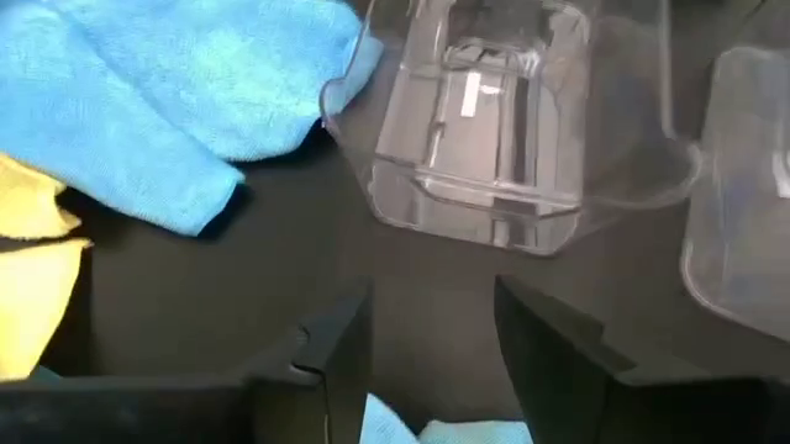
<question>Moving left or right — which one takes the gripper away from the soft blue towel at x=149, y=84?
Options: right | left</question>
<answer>right</answer>
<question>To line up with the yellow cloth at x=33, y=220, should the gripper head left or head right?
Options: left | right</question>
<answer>left</answer>
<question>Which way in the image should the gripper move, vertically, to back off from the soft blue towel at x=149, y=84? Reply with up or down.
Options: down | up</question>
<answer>down</answer>
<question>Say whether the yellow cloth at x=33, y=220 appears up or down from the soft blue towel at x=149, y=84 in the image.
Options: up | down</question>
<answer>down</answer>
